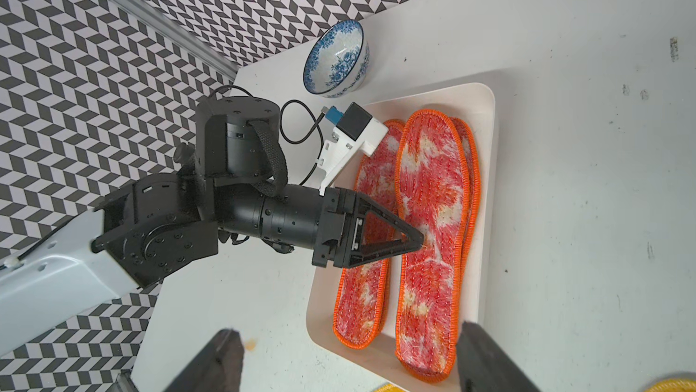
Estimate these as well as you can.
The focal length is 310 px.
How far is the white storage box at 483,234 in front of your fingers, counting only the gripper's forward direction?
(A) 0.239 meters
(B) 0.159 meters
(B) 0.159 meters
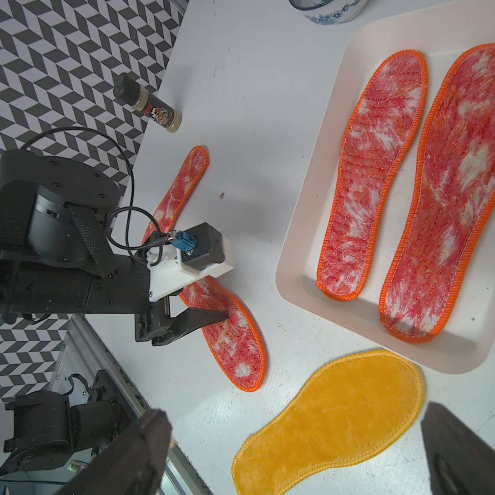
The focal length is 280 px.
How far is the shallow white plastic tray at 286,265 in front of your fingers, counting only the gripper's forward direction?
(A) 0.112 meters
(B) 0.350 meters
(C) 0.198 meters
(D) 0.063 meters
(C) 0.198 meters
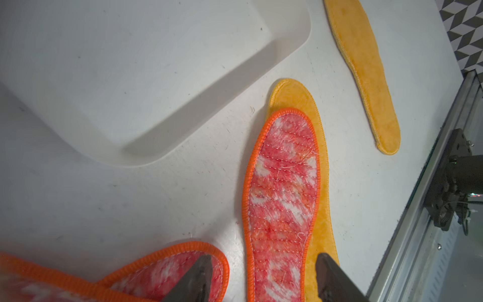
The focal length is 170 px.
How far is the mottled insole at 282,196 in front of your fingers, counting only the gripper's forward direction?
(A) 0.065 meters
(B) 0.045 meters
(A) 0.065 meters
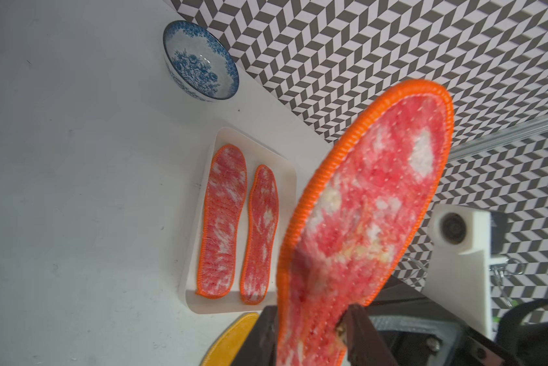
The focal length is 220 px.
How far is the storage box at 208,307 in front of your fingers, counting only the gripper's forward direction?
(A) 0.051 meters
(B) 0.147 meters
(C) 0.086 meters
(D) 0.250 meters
(B) 0.147 meters
